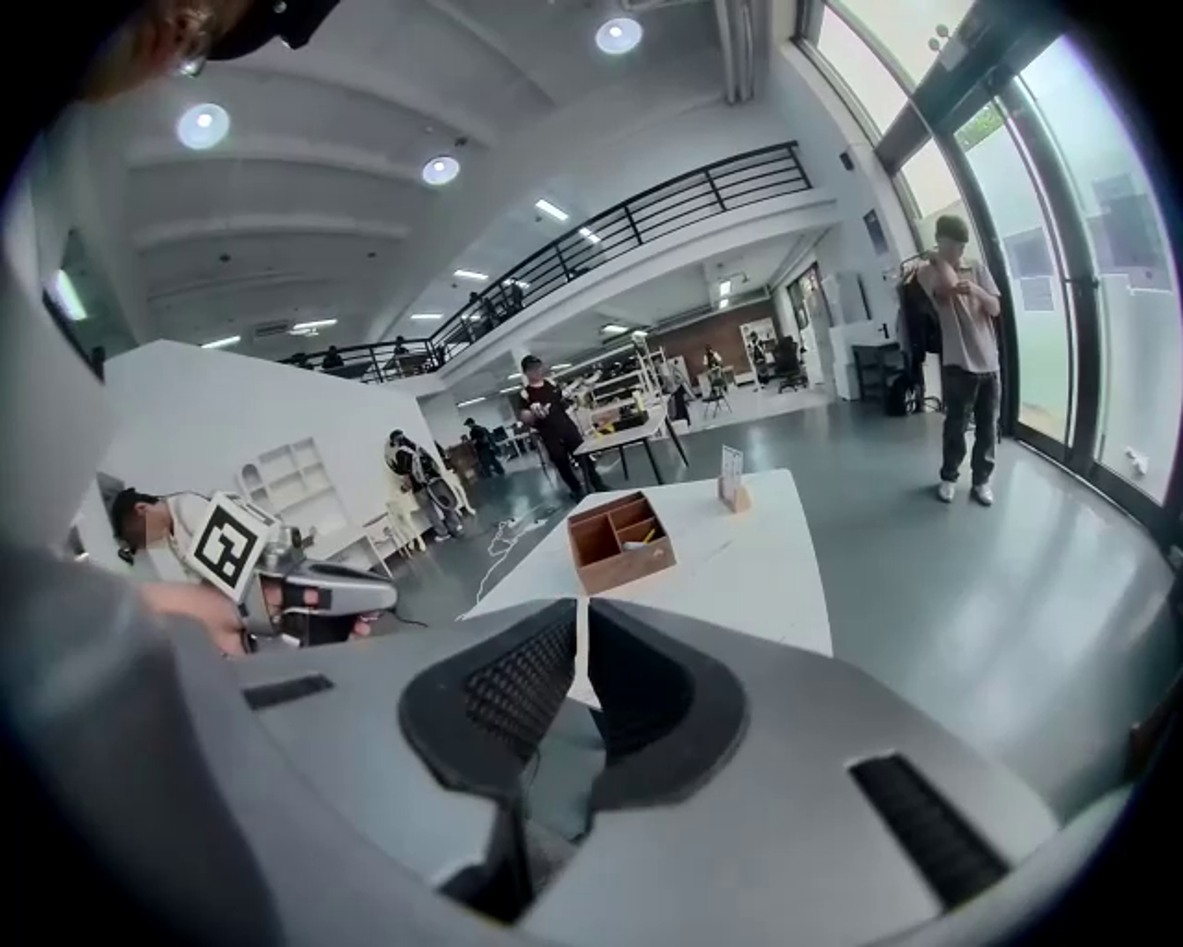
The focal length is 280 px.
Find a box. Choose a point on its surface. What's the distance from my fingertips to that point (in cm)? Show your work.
Where the fingertips would meet: at (572, 597), depth ~ 10.7 cm
Box: at (601, 531), depth ~ 62.6 cm
Forward = object depth - fingertip depth = 62.6 - 10.7 = 51.9 cm
Right of the fingertips ~ 3.4 cm
Down from the fingertips ~ 9.6 cm
Total distance = sqrt(forward**2 + right**2 + down**2) = sqrt(51.9**2 + 3.4**2 + 9.6**2) = 52.9 cm
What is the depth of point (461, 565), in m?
2.601
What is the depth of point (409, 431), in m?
3.931
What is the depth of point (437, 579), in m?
2.455
